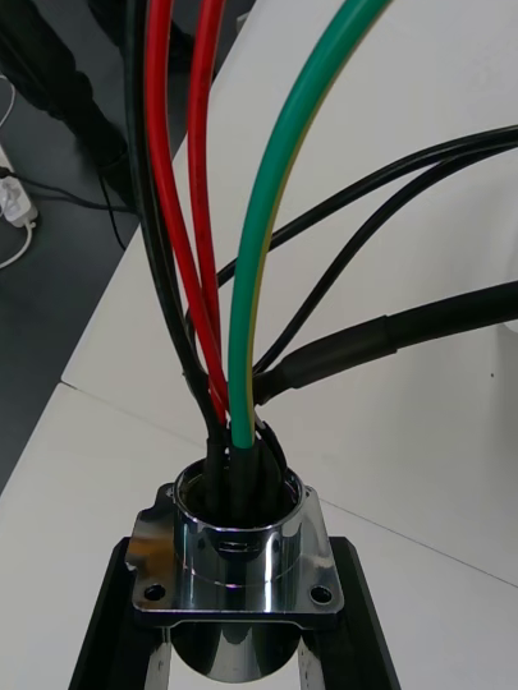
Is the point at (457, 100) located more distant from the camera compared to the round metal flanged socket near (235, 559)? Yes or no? yes
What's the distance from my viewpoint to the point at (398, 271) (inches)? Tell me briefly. From the viewpoint of this photo, the point at (398, 271) is 12.9 in away.
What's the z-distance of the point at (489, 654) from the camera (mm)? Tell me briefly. The distance between the lens and the point at (489, 654) is 260 mm.
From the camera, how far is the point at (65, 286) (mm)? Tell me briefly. Looking through the camera, the point at (65, 286) is about 1182 mm away.
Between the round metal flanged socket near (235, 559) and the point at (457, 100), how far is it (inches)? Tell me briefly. The point at (457, 100) and the round metal flanged socket near (235, 559) are 14.7 in apart.
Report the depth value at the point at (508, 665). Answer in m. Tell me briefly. The camera sees the point at (508, 665) at a depth of 0.257 m.
